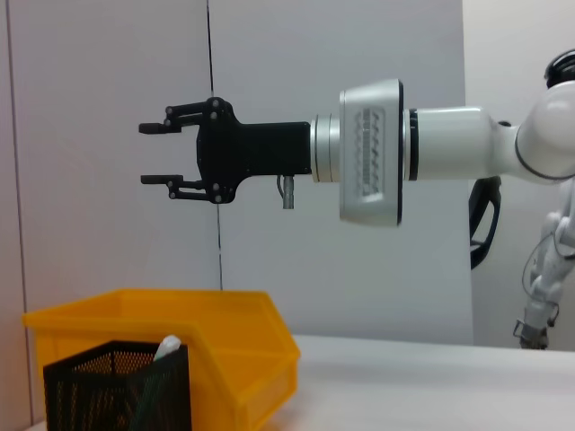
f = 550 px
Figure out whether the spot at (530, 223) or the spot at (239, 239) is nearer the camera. the spot at (239, 239)
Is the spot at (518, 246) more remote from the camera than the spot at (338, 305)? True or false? true
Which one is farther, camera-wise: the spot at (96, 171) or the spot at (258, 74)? the spot at (258, 74)
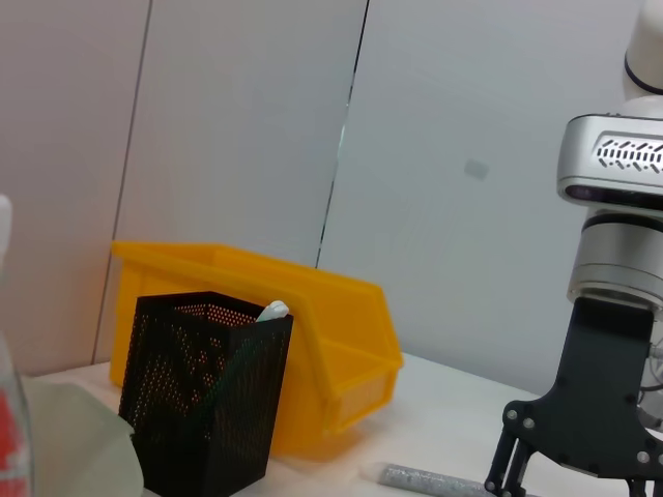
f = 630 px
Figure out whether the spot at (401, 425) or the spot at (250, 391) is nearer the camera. the spot at (250, 391)
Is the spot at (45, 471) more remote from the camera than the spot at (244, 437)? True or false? false
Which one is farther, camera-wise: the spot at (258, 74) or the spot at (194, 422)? the spot at (258, 74)
